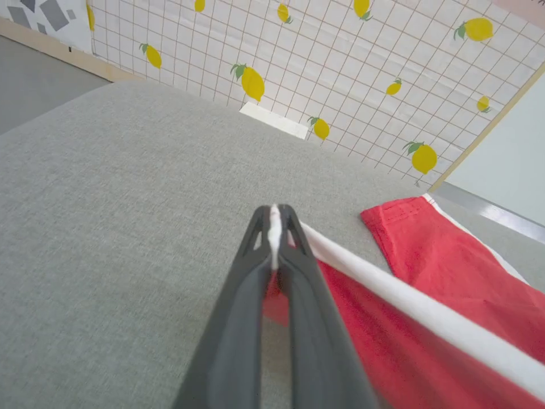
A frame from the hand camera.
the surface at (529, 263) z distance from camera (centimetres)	36.9
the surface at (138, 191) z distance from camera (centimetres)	24.6
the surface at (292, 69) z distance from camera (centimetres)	80.6
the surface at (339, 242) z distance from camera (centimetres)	27.6
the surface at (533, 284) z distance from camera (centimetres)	33.4
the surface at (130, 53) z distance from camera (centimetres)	88.3
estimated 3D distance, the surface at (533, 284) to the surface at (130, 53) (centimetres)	113.1
